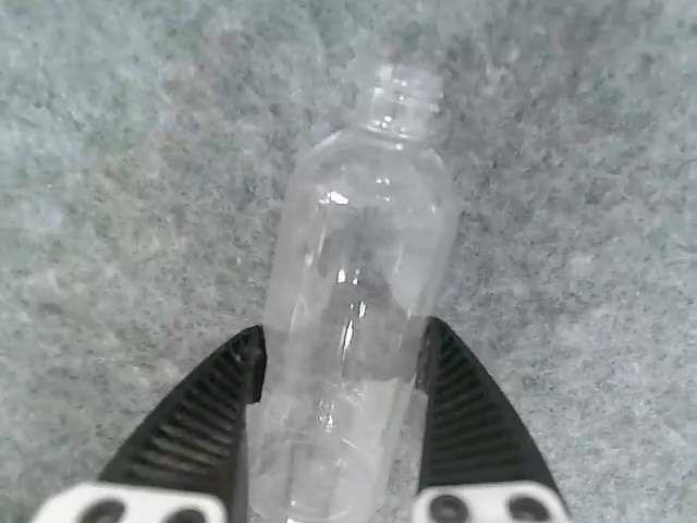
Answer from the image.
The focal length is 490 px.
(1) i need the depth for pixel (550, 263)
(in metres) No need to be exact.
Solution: 0.15 metres
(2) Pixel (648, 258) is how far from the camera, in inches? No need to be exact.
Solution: 6 inches
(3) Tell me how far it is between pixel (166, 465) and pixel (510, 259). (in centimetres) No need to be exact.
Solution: 11 centimetres
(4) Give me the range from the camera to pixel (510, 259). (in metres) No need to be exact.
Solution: 0.15 metres
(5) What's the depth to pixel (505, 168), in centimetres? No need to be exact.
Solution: 14 centimetres
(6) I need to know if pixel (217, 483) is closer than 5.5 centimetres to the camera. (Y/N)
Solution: N
